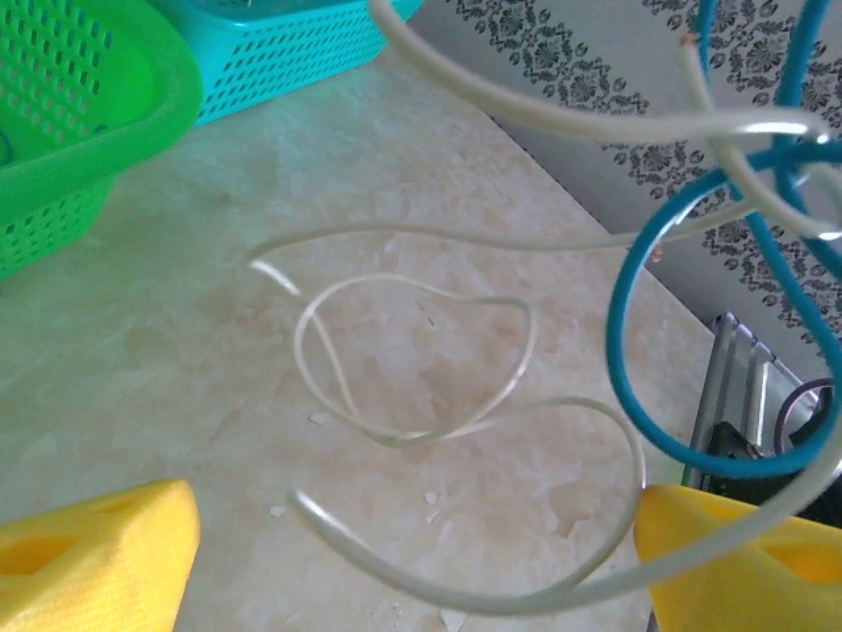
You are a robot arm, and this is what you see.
The planar move that aligns the end effector with the green basket at (x=100, y=84) is 14.8 centimeters left and 6.6 centimeters up.
The planar move that aligns the end effector with the teal basket at (x=258, y=49) is 9.3 centimeters left and 8.2 centimeters up.
In the pointing direction, the distance still to close between the jaws and the teal basket at (x=258, y=49) is 26.9 centimeters.
The fingertips would draw even with the green basket at (x=100, y=84) after a forward move of 19.3 centimeters.
